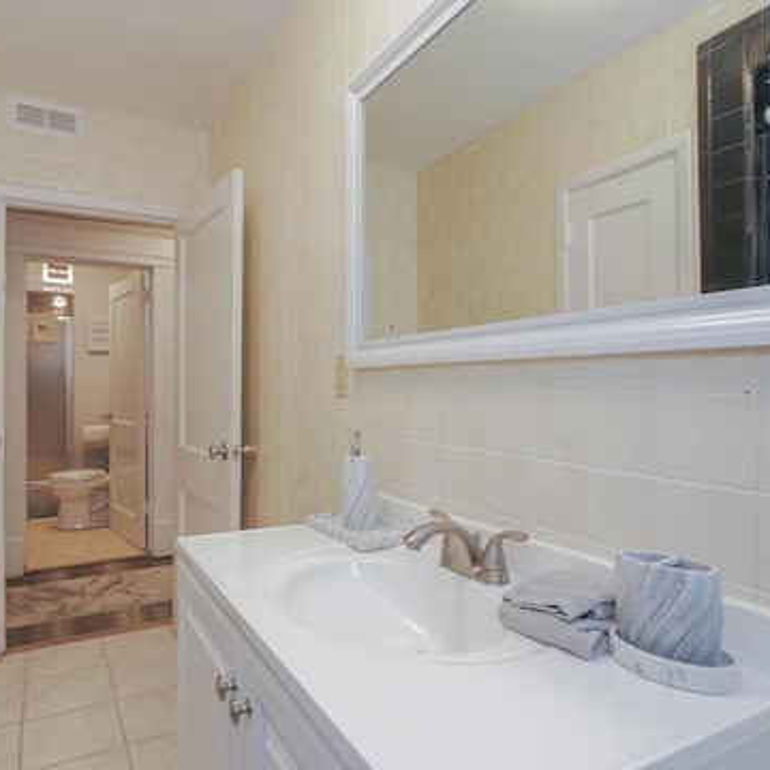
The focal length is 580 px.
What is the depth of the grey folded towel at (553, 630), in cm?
76.0
